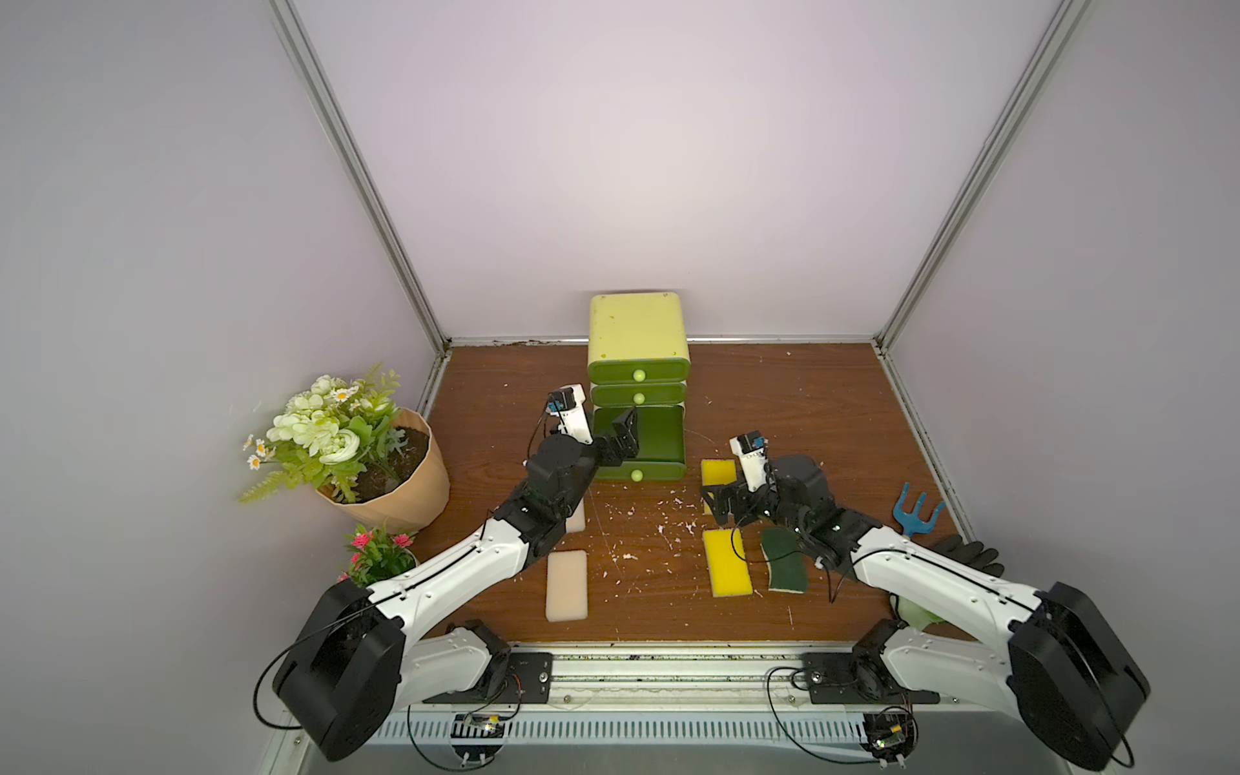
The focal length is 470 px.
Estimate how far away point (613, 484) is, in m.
0.97
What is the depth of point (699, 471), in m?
0.99
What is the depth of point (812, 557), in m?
0.63
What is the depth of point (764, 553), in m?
0.87
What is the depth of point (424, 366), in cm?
123.6
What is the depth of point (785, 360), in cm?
119.9
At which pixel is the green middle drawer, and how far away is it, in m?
(608, 394), 0.970 m
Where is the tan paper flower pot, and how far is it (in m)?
(405, 485), 0.780 m
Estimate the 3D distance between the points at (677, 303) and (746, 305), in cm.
42.5
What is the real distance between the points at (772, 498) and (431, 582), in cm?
48.2
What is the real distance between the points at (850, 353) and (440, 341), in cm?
107.5
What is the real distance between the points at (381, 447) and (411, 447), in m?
0.11
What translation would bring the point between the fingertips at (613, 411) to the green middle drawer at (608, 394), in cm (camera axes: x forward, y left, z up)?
16.6, 1.9, 2.6
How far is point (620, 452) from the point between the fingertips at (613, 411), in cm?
9.8
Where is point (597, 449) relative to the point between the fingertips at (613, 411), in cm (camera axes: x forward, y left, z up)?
-8.7, 1.9, -5.2
